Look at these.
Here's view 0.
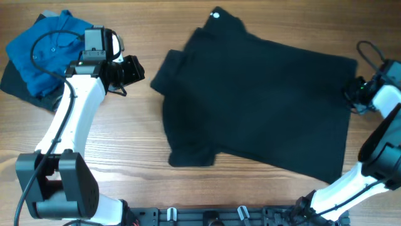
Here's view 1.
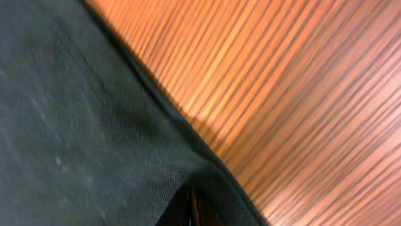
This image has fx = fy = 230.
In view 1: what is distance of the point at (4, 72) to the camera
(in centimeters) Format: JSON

{"value_cm": 11.2}

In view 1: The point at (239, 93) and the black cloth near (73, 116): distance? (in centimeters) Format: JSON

{"value_cm": 7.7}

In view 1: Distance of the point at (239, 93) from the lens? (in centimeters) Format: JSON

{"value_cm": 8.6}

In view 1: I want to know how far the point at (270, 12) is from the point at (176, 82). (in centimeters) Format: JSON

{"value_cm": 4.2}

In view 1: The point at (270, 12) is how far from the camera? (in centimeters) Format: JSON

{"value_cm": 8.1}

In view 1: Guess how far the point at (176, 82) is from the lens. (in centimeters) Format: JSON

{"value_cm": 9.1}

